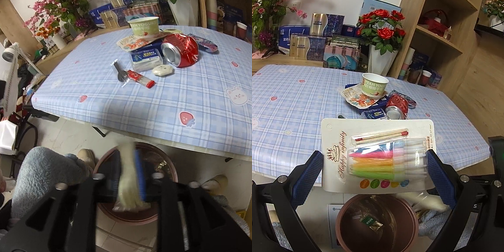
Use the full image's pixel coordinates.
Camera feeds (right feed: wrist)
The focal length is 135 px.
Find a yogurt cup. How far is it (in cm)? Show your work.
Location: (375, 84)
Endpoints: (361, 81), (384, 89)
Span in pixels = √((384 - 361)² + (89 - 81)²) = 24 px
Real span ≈ 7.5 cm
Distance = focal length · real span / span in pixels = 135 · 7.5 / 24 = 42.2 cm
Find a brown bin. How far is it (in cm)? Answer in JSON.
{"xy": [377, 222], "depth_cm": 47.6}
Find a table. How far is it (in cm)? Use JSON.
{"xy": [271, 107], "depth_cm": 33.9}
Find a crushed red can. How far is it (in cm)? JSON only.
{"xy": [397, 106], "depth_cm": 41.3}
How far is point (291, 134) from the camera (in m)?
0.297
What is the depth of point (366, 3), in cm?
70.1
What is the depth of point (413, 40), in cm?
96.0
